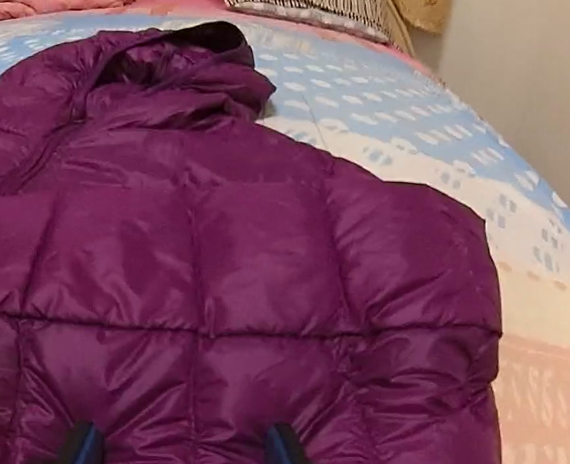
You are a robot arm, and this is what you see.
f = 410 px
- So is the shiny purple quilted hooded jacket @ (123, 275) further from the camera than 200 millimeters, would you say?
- No
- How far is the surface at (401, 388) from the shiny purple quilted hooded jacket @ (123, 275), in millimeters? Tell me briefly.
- Approximately 101 millimeters.
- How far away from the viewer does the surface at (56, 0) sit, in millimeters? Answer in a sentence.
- The surface at (56, 0) sits about 947 millimeters away.
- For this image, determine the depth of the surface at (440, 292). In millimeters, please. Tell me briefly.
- Roughly 149 millimeters from the viewpoint.
